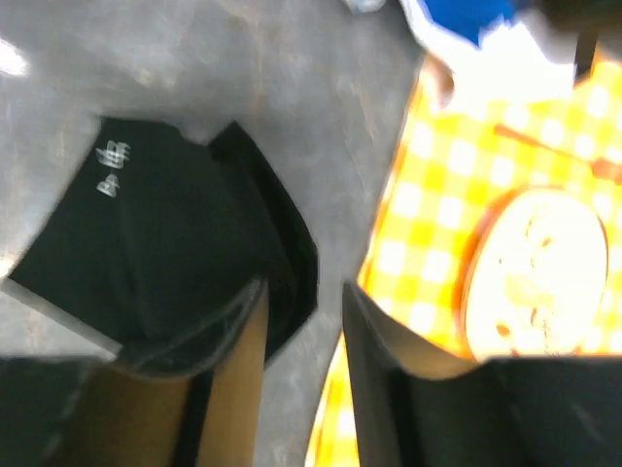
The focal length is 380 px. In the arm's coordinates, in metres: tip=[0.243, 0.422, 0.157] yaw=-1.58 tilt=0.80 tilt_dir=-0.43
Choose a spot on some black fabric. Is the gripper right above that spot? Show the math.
Black fabric: at (150, 258)
Where the gripper would land: (231, 238)
Error right in the picture ≈ -0.055 m
Error up in the picture ≈ -0.011 m
Picture right, in the arm's axes = (cos(yaw), sin(yaw)) = (cos(-1.58), sin(-1.58)) = (-0.009, -1.000)
Picture up, in the arm's axes = (-sin(yaw), cos(yaw)) = (1.000, -0.009)
Move = error right * picture right + error up * picture up = -0.055 * (-0.009, -1.000) + (-0.011) * (1.000, -0.009) = (-0.011, 0.055) m
New position = tip + move = (0.243, 0.422) + (-0.011, 0.055) = (0.232, 0.477) m
Length of the move = sqrt((-0.011)^2 + 0.055^2) = 0.056 m
Lined up (within 0.02 m)? 0.056 >= 0.02, so no
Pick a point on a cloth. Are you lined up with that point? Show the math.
Cloth: at (457, 162)
Where the gripper would land: (231, 238)
Error right in the picture ≈ 0.201 m
Error up in the picture ≈ 0.056 m
Picture right, in the arm's axes = (cos(yaw), sin(yaw)) = (cos(-1.58), sin(-1.58)) = (-0.009, -1.000)
Picture up, in the arm's axes = (-sin(yaw), cos(yaw)) = (1.000, -0.009)
Move = error right * picture right + error up * picture up = 0.201 * (-0.009, -1.000) + 0.056 * (1.000, -0.009) = (0.054, -0.202) m
New position = tip + move = (0.243, 0.422) + (0.054, -0.202) = (0.297, 0.220) m
Length of the move = sqrt(0.054^2 + (-0.202)^2) = 0.209 m
Lined up (within 0.02 m)? 0.209 >= 0.02, so no
